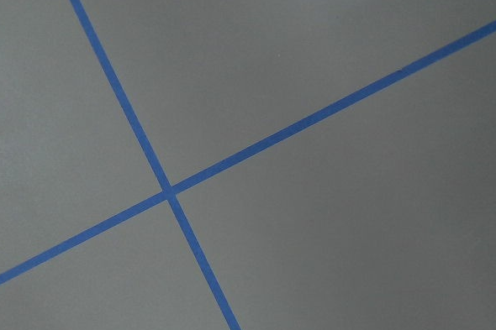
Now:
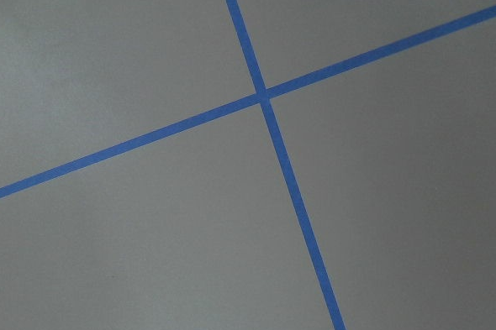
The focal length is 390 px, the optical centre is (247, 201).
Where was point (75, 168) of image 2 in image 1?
[3, 280]
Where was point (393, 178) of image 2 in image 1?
[295, 252]
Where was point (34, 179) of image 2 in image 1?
out of view
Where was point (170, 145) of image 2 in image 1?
[90, 248]
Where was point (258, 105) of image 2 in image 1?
[166, 201]
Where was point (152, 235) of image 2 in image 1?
out of view
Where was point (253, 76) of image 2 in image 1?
[158, 176]
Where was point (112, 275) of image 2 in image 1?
out of view
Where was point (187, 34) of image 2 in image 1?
[93, 146]
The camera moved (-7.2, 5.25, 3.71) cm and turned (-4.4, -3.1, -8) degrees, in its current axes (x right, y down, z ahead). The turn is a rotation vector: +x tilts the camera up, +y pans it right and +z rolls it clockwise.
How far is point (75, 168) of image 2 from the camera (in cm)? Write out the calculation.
In image 1: (3, 280)
Lens distortion: small
Corrected for the turn = (3, 280) rotated by (4.4, 3.1, 8) degrees = (27, 216)
Shift in x = 27 − 75 = -48 px
Pixels from centre = 27 − 247 = -220 px
Depth = (focal length × move right − pixels from centre × move ahead) / shift = (390 × (-7.2) − (-220) × 3.71) / (-48) = (-2808 − (-816.2)) / (-48) = -1991.8 / (-48) = 41.5 cm
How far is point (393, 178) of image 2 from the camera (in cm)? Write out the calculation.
In image 1: (295, 252)
Lens distortion: small
Corrected for the turn = (295, 252) rotated by (4.4, 3.1, 8) degrees = (311, 230)
Shift in x = 311 − 393 = -82 px
Pixels from centre = 311 − 247 = 64 px
Depth = (focal length × move right − pixels from centre × move ahead) / shift = (390 × (-7.2) − 64 × 3.71) / (-82) = (-2808 − 237.44) / (-82) = -3045.44 / (-82) = 37.1 cm
